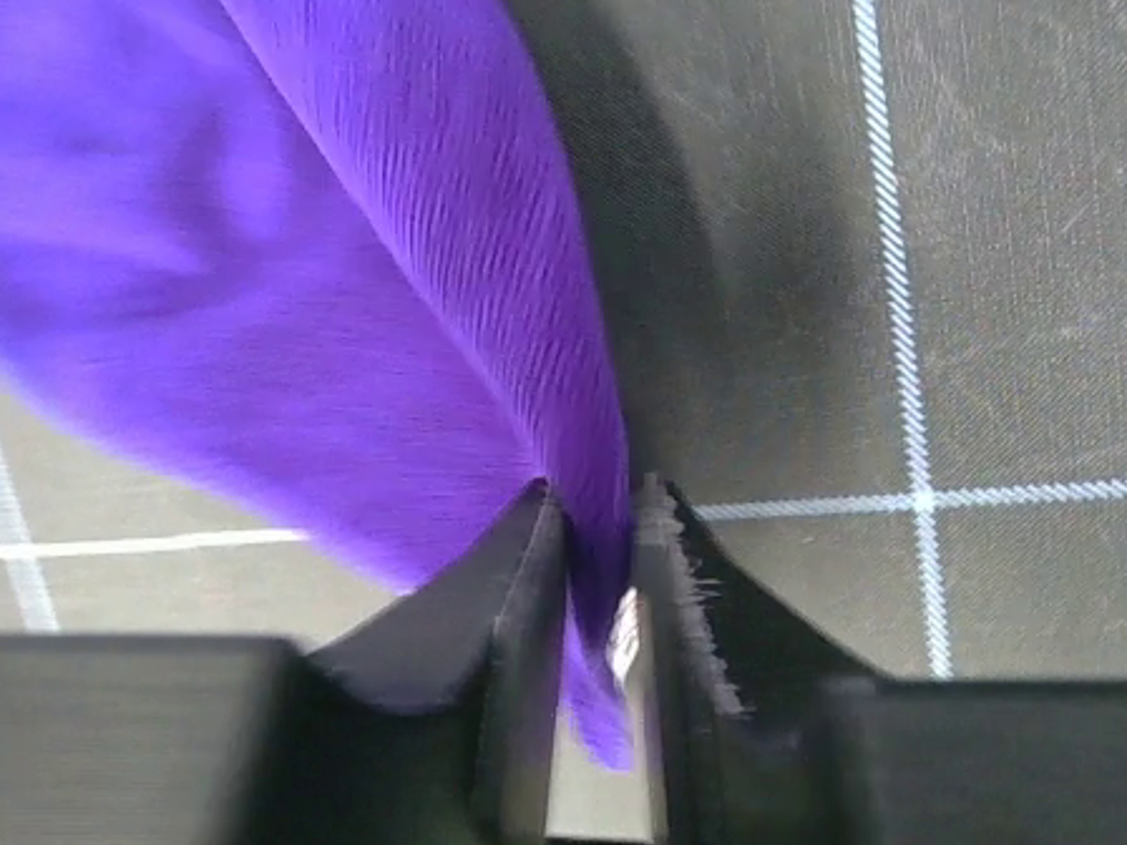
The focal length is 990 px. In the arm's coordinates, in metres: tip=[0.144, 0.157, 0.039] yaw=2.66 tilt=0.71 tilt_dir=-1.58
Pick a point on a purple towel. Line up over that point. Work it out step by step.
Purple towel: at (174, 94)
Going straight down, the gripper lands at: (662, 455)
Gap right in the image ~ -0.087 m
Gap up in the image ~ 0.062 m
Image right, in the arm's axes = (cos(yaw), sin(yaw)) = (cos(2.66), sin(2.66)) = (-0.886, 0.463)
Image up, in the arm's axes = (-sin(yaw), cos(yaw)) = (-0.463, -0.886)
Move = gap right * image right + gap up * image up = -0.087 * (-0.886, 0.463) + 0.062 * (-0.463, -0.886) = (0.048, -0.095) m
New position = tip + move = (0.144, 0.157) + (0.048, -0.095) = (0.192, 0.062) m
Distance to move = sqrt(0.048**2 + (-0.095)**2) = 0.106 m
Lined up already (within 0.02 m)? 0.106 >= 0.02, so no
